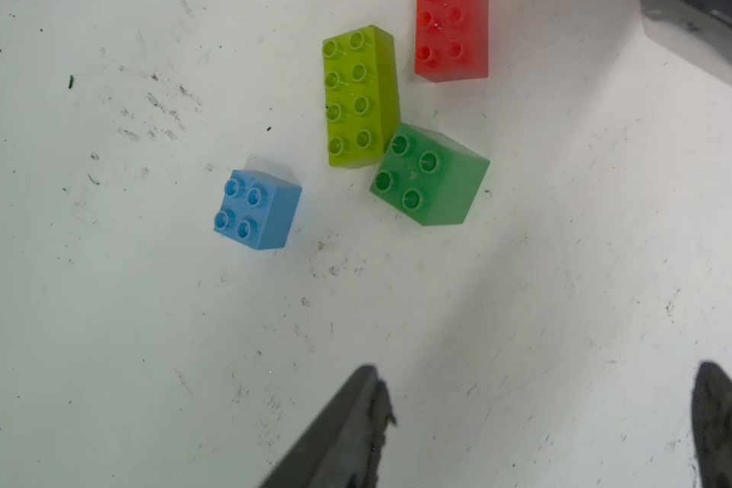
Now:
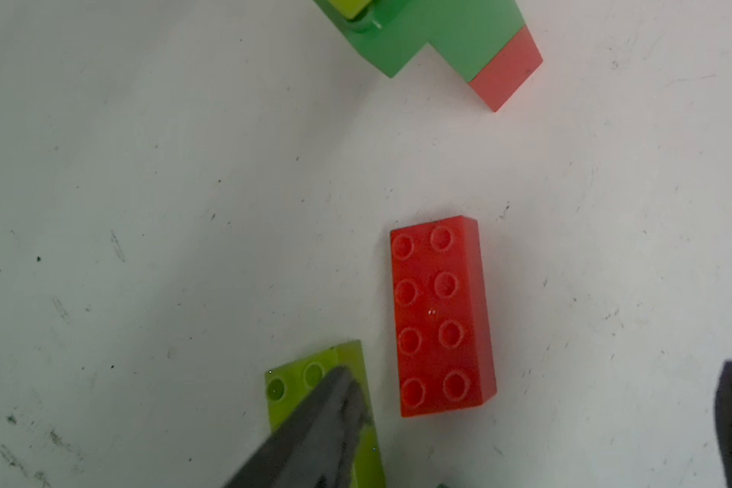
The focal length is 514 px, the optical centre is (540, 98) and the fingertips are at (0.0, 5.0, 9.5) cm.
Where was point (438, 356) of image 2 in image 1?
[446, 32]
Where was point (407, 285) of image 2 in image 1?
out of view
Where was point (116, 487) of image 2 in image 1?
[222, 122]
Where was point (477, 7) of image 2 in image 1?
out of view
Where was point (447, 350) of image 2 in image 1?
[452, 29]
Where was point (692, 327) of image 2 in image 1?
[644, 40]
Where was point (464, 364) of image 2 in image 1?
[463, 39]
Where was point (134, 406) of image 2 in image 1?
[235, 72]
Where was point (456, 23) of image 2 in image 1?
out of view
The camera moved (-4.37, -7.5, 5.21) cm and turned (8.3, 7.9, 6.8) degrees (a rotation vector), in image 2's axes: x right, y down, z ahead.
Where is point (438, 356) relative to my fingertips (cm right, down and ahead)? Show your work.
Same point in image 1: (446, 32)
Lens distortion: small, but non-square pixels can throw off triangulation
Estimated depth ≈ 19.1 cm
Right of the camera ≈ -3.8 cm
Down from the camera ≈ 9.0 cm
From the fingertips = (right, down, depth) - fingertips = (-3.8, 9.0, 19.1) - (0.0, 5.0, 9.5) = (-3.8, 4.0, 9.6) cm
Is that point where the fingertips would close? no
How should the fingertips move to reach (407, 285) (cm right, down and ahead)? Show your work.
Same point in image 1: out of view, so can't triangulate
Estimated depth ≈ 19.8 cm
Right of the camera ≈ -5.2 cm
Down from the camera ≈ 6.7 cm
From the fingertips = (right, down, depth) - fingertips = (-5.2, 6.7, 19.8) - (0.0, 5.0, 9.5) = (-5.2, 1.7, 10.3) cm
Is that point where the fingertips would close? no
